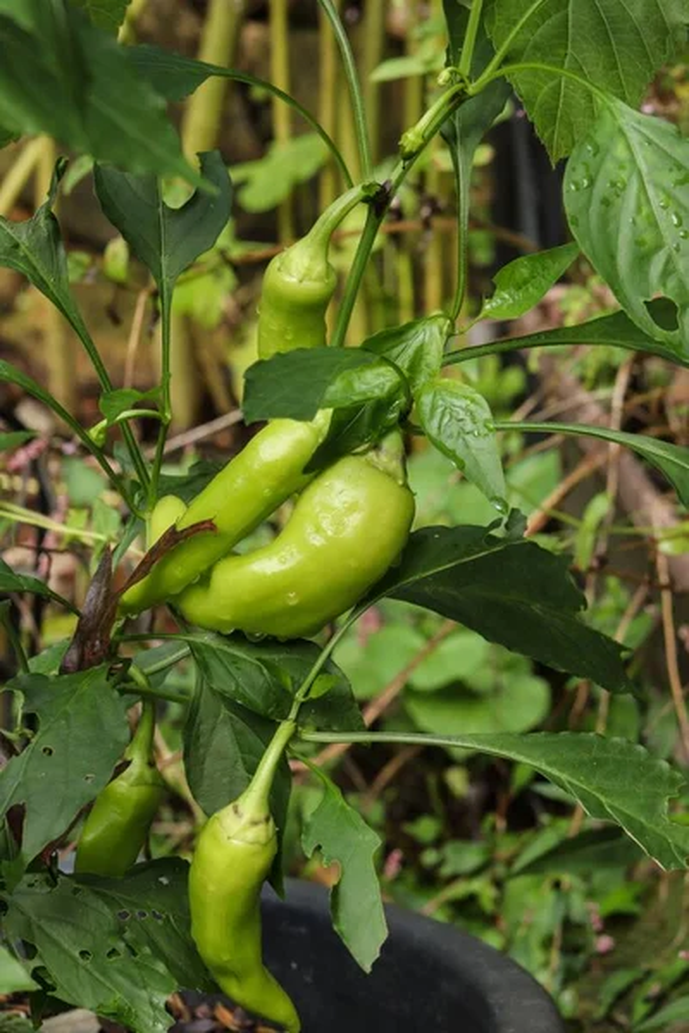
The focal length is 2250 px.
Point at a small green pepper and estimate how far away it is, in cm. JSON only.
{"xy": [238, 897], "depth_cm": 85.1}
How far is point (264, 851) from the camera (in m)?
0.84
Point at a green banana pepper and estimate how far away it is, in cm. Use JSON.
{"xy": [314, 553], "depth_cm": 84.1}
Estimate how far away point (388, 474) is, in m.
0.83
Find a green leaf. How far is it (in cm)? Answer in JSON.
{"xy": [505, 600], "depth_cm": 93.7}
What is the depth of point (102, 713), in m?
0.84
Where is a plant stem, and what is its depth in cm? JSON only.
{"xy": [379, 209], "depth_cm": 84.8}
